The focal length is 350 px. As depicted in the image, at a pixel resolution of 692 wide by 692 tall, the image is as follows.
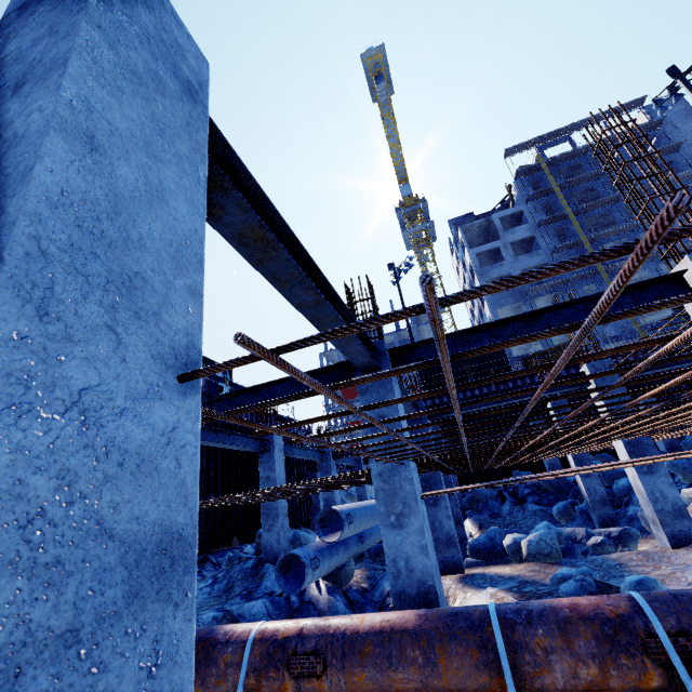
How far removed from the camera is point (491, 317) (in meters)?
39.3

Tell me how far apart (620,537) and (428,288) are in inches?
491

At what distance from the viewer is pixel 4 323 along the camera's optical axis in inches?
27.6

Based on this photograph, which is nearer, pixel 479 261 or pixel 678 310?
pixel 678 310

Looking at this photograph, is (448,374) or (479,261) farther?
(479,261)

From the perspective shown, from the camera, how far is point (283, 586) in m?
6.64

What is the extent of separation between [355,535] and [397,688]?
653cm

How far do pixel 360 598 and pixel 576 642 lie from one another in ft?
21.8

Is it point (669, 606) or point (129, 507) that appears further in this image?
point (669, 606)

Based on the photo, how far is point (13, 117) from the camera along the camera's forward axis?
1.02 m

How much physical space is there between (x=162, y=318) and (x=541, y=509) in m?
18.6

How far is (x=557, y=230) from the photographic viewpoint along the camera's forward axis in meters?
41.7

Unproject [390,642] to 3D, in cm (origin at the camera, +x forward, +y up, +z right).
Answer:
(344, -295, 45)

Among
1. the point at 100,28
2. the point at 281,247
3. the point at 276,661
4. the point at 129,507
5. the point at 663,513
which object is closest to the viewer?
the point at 129,507

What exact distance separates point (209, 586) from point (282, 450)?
429cm

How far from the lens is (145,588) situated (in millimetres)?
830

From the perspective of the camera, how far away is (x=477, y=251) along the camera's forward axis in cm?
4253

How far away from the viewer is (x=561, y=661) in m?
2.96

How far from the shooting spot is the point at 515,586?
6754mm

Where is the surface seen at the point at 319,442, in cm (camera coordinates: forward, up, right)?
(230, -64, -18)

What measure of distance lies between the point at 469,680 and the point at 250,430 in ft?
54.7

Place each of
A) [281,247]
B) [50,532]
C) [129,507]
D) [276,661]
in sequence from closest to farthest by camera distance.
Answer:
[50,532]
[129,507]
[281,247]
[276,661]

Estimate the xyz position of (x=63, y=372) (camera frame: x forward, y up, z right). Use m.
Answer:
(0.78, -0.06, -0.64)
